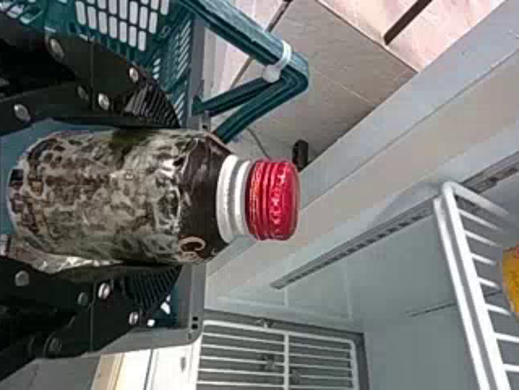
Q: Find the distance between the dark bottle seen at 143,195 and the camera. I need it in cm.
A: 15.0 centimeters.
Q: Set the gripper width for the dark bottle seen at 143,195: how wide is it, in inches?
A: 2.3 inches.
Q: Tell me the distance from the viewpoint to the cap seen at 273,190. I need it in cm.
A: 15.6 centimeters.
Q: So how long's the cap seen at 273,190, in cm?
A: 3.5 centimeters.
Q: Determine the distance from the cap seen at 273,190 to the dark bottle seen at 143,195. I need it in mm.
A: 55 millimeters.
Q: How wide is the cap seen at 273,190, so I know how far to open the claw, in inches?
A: 0.9 inches.
